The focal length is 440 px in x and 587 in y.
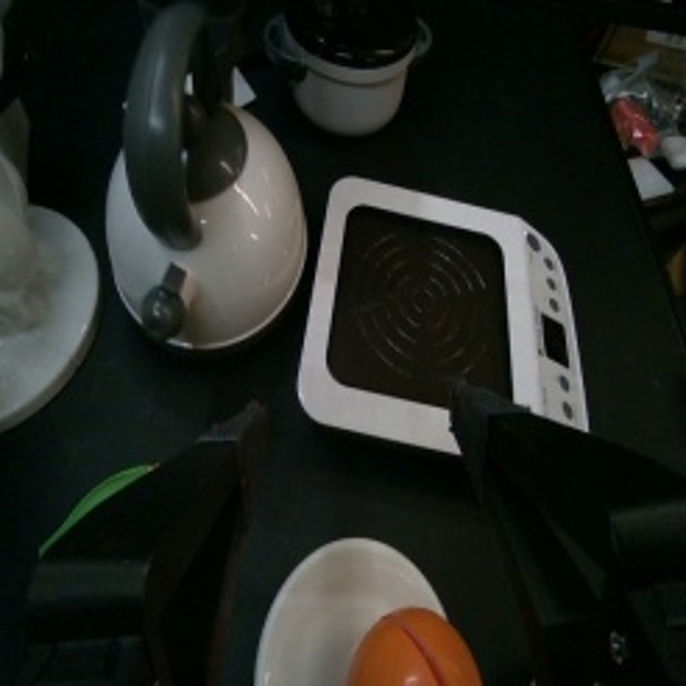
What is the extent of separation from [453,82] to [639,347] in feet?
0.867

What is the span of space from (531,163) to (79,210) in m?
0.390

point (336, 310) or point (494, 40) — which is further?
point (494, 40)

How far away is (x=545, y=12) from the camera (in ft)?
1.750

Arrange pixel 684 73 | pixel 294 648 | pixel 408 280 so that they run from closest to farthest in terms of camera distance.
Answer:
pixel 294 648 → pixel 408 280 → pixel 684 73

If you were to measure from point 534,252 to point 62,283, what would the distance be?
0.332m

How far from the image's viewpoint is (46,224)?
30.6 centimetres

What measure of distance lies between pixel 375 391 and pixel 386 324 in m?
0.039

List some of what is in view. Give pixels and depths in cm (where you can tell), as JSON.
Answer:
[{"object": "kettle", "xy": [204, 230]}, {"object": "stove", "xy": [439, 308], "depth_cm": 29.0}]

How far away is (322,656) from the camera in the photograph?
8.47 inches

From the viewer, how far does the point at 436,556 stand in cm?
25.3

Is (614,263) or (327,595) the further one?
(614,263)

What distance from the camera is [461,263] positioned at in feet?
1.009

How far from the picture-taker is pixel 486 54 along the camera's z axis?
0.479 metres

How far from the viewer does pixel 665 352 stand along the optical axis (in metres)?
0.335

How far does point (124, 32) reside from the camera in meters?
0.428

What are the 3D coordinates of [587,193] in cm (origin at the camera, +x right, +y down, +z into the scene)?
(22.7, -10.4, 40.1)

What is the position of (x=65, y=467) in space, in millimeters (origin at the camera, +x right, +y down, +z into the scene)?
(-160, 54, 252)
